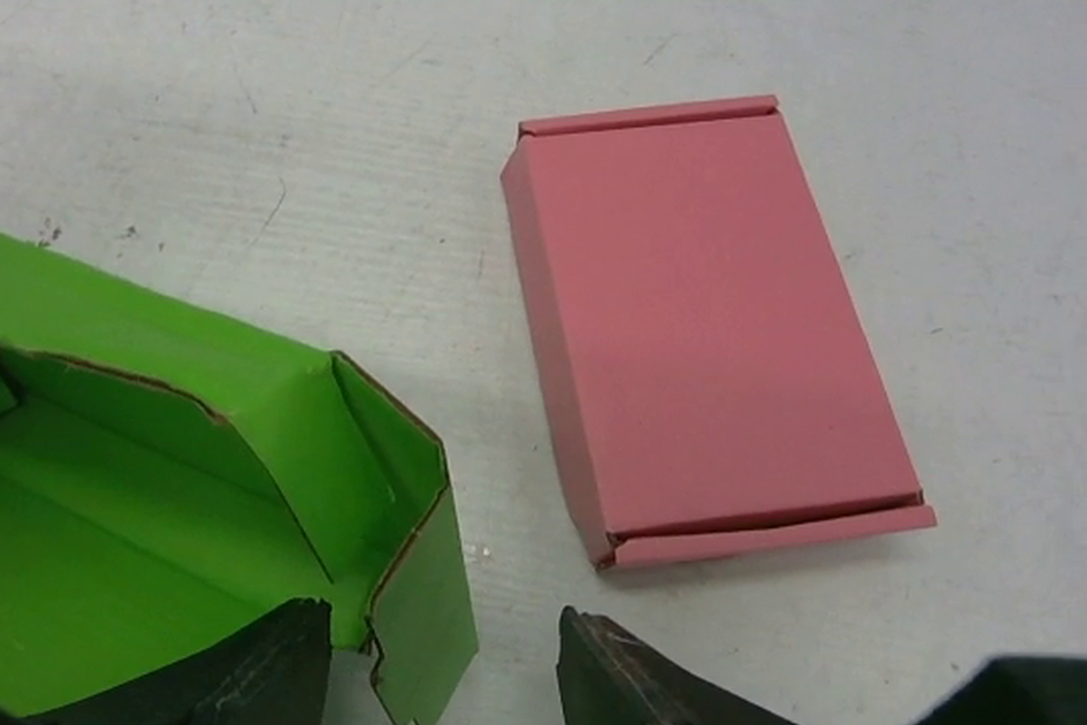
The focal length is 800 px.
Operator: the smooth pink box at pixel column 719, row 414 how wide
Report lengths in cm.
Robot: 8.4 cm
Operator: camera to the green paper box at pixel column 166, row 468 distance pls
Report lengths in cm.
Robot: 20.5 cm
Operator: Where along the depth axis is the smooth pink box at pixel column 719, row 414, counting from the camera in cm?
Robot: 19.8 cm
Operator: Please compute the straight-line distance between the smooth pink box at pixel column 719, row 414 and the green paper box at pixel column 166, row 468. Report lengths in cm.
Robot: 14.1 cm
